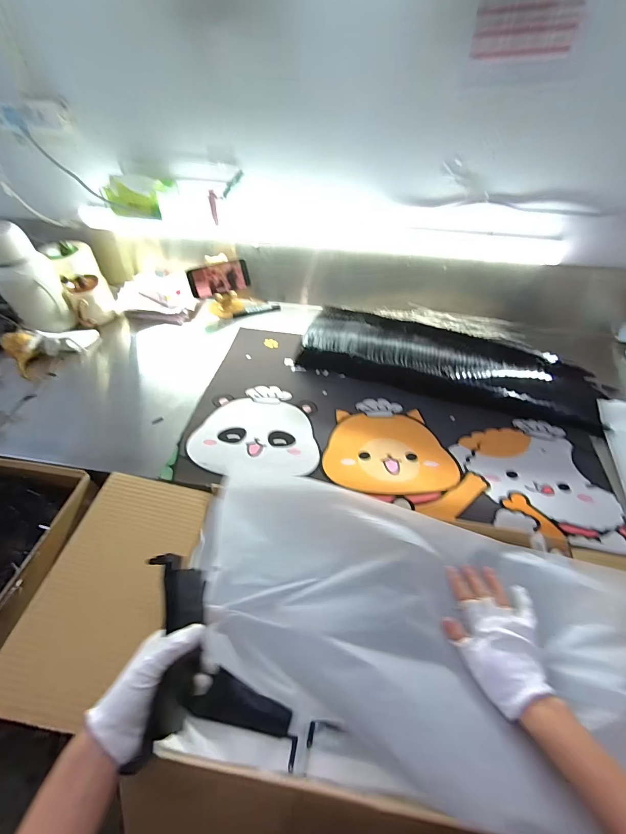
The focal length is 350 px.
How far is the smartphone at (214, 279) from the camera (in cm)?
92.6
